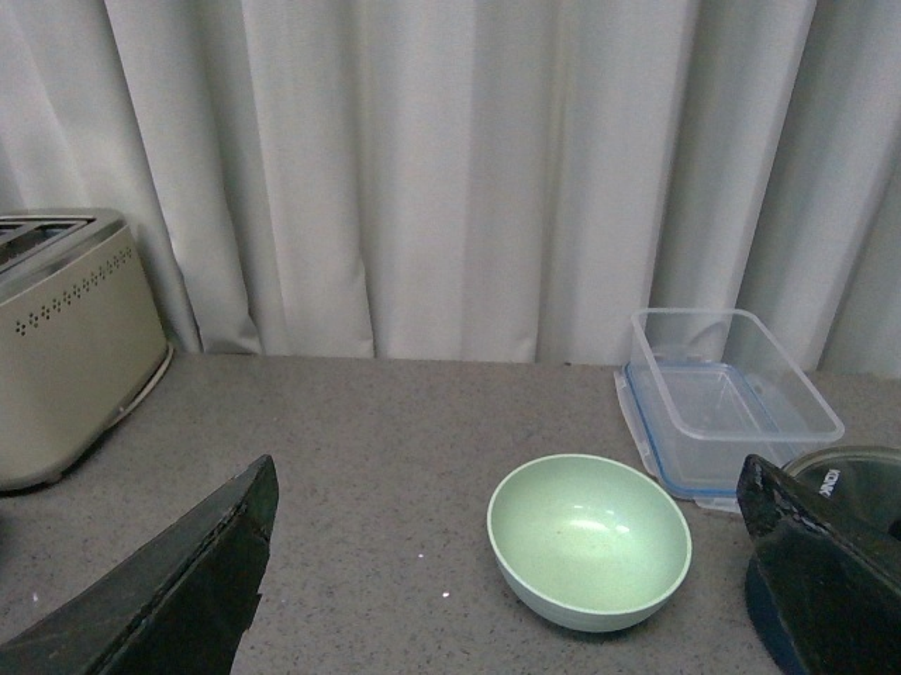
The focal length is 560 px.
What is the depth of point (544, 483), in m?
0.43
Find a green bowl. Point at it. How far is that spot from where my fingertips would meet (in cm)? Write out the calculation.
Where the fingertips would meet: at (495, 469), depth ≈ 10.0 cm
Green bowl: at (589, 537), depth ≈ 42.9 cm
Forward = object depth − fingertip depth = 42.9 − 10.0 = 32.9 cm
Right of the fingertips ≈ 9.8 cm
Down from the fingertips ≈ 12.6 cm
Straight-line distance = √(forward² + right² + down²) = √(32.9² + 9.8² + 12.6²) = 36.6 cm
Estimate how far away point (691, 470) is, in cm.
46.2
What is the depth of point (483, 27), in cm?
48.3
